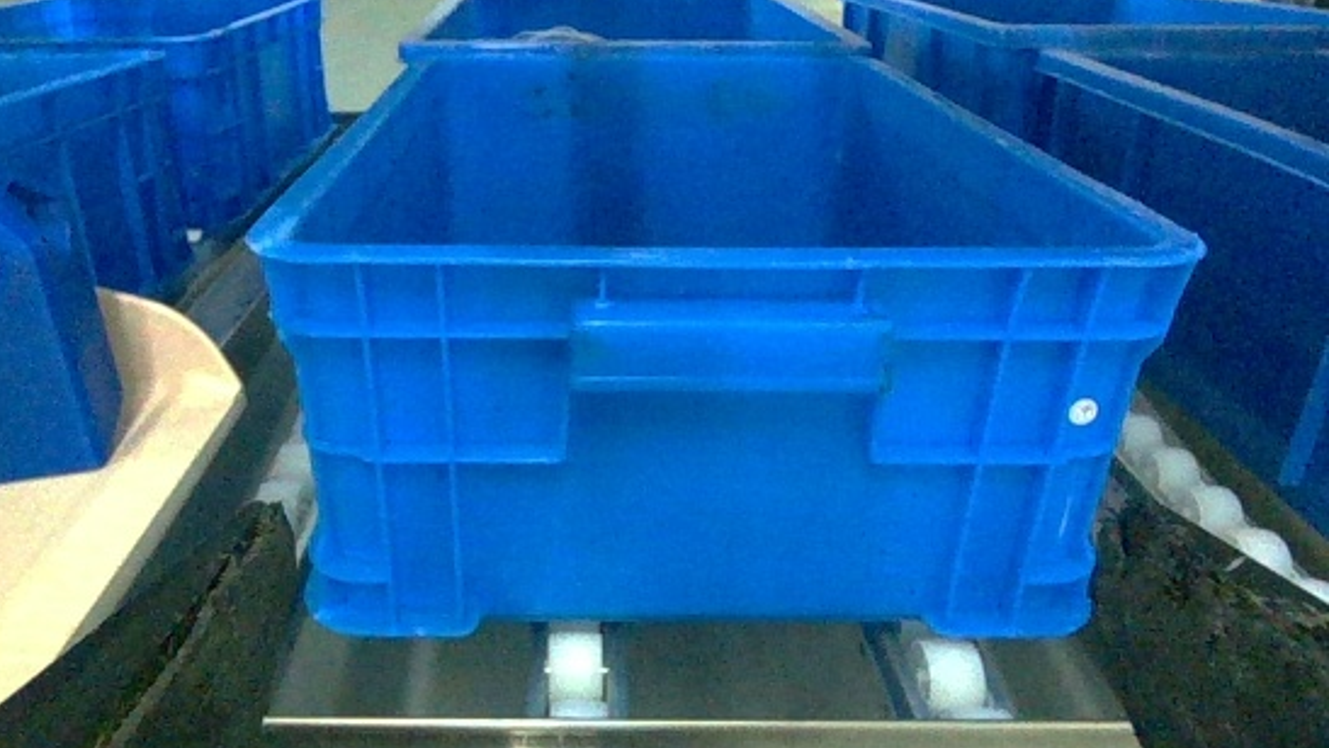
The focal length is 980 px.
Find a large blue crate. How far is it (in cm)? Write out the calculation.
Pixel: (662, 331)
Edge pixels: (287, 343), (1157, 343)
Size in the image = 1157 - 287 = 870 px
Real size ≈ 29.6 cm
Depth = focal length × real size / size in the image = 980 × 29.6 / 870 = 33.3 cm
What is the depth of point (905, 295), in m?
0.317
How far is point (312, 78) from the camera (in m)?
1.058
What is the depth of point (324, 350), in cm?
32.9
